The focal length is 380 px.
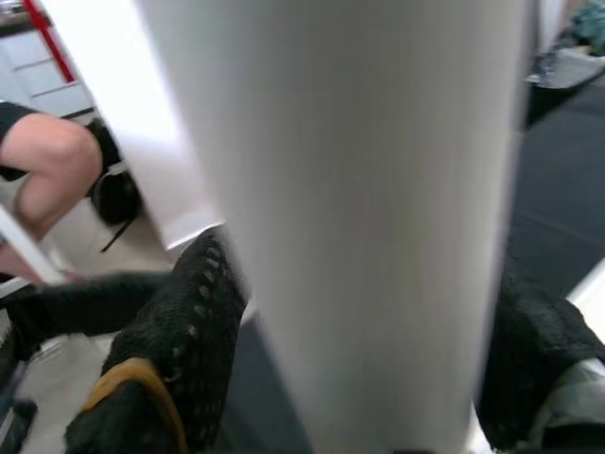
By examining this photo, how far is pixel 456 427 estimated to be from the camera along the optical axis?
2.63 inches

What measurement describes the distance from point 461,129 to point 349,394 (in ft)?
0.146

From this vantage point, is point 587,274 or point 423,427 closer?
point 423,427

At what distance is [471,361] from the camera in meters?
0.064

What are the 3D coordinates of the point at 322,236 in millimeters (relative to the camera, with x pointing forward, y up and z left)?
(57, -2, -3)

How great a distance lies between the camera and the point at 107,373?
0.197 feet

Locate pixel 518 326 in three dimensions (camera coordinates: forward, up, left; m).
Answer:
(0.061, -0.017, -0.034)

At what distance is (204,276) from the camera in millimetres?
72

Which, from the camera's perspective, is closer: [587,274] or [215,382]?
[215,382]

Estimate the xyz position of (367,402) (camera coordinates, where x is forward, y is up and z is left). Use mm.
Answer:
(62, -30, -10)

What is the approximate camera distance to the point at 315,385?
0.064 metres

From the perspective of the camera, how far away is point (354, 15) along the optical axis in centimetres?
4.5

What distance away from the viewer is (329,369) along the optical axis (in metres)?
0.061

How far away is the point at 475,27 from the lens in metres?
0.048

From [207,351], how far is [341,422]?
2.7 cm

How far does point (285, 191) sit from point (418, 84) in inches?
0.88

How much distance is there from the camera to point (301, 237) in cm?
5.8

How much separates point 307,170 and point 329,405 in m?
0.041

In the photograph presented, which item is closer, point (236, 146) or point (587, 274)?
point (236, 146)

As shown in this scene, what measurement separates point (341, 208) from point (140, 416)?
4.4 cm

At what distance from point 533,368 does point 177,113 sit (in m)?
0.069
